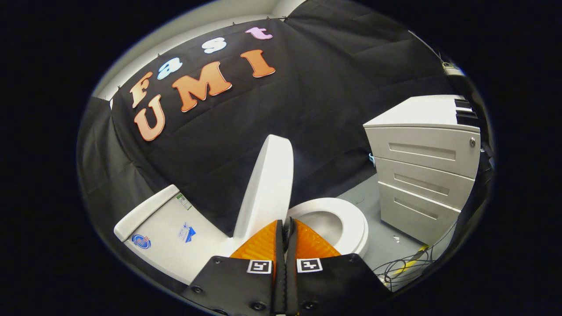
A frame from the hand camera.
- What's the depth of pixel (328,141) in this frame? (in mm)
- 1092 mm
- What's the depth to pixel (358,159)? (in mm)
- 1180 mm
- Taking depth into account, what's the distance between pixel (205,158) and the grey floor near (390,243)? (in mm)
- 1313 mm
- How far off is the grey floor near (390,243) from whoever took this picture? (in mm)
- 474 mm
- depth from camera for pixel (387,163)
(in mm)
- 429 mm
